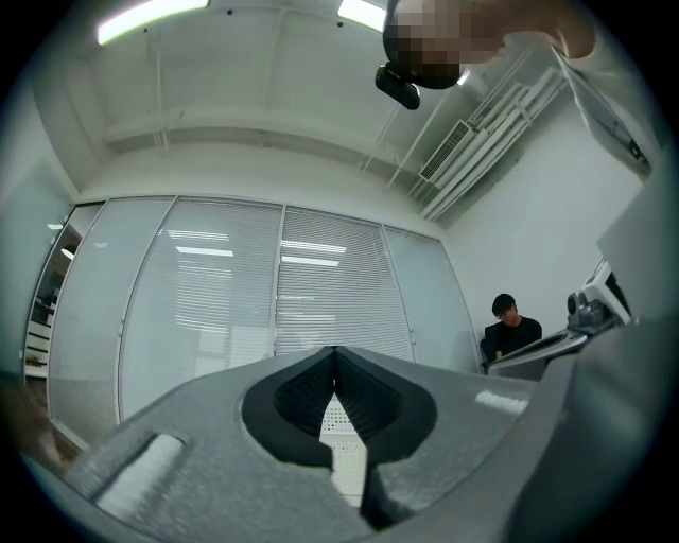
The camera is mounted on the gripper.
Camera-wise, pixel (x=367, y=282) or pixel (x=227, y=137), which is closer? Pixel (x=367, y=282) is closer.
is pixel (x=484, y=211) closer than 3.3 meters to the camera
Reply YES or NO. YES.
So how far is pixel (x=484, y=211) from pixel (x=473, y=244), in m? It comes to 0.53 meters.
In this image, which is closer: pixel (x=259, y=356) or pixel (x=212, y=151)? pixel (x=259, y=356)
